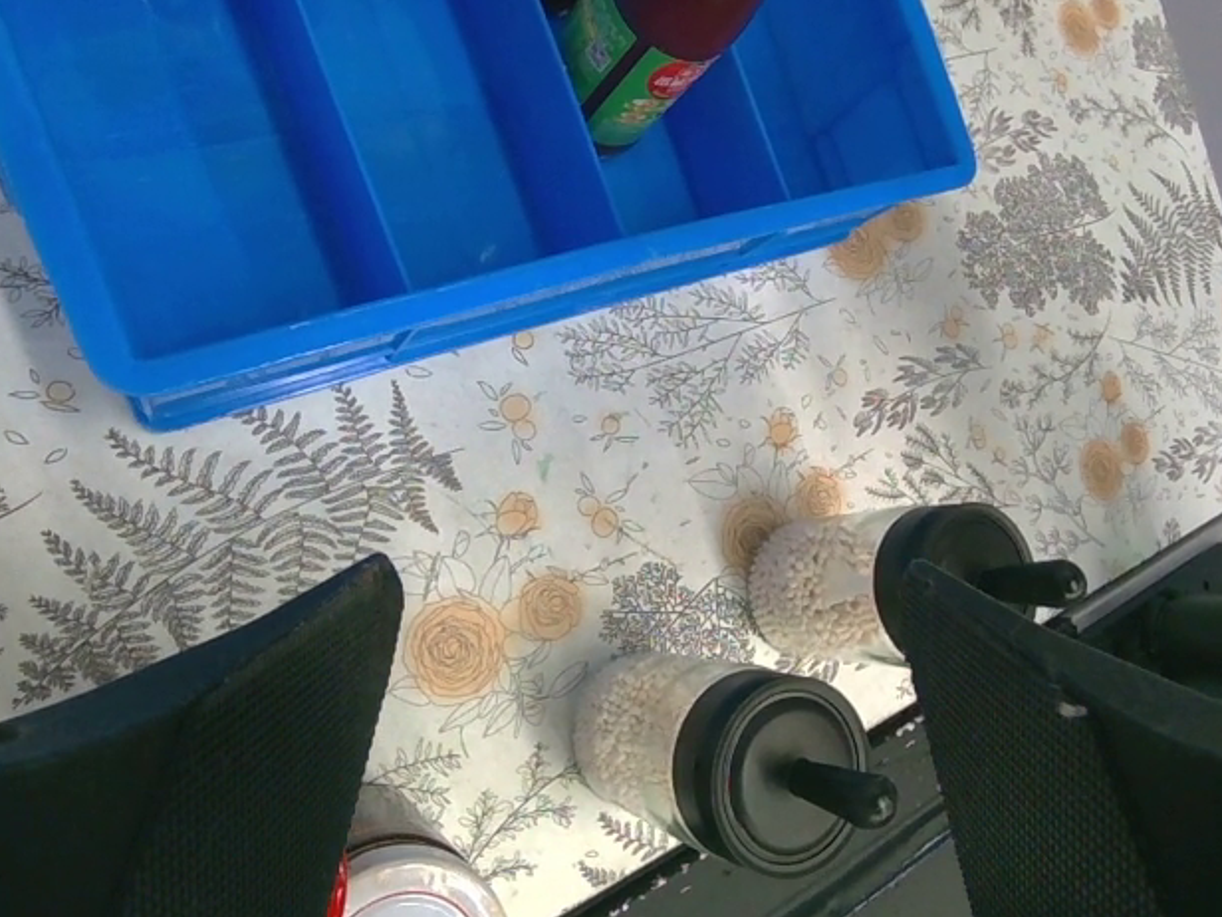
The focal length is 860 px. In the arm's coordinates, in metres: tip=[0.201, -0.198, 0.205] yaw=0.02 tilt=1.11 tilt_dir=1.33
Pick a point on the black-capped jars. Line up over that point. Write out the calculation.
Black-capped jars: at (713, 735)
Going straight down, the gripper lands at: (412, 595)
Error right in the picture ≈ 0.070 m
Error up in the picture ≈ -0.042 m
Picture right, in the arm's axes = (cos(yaw), sin(yaw)) = (cos(0.02), sin(0.02)) = (1.000, 0.020)
Picture up, in the arm's axes = (-sin(yaw), cos(yaw)) = (-0.020, 1.000)
Move = error right × picture right + error up × picture up = 0.070 × (1.000, 0.020) + (-0.042) × (-0.020, 1.000) = (0.071, -0.041) m
Goal = tip + move = (0.201, -0.198) + (0.071, -0.041) = (0.272, -0.239) m
Length of the move = √(0.071² + (-0.041)²) = 0.082 m
Lined up before the move (within 0.02 m)? 0.082 ≥ 0.02, so no
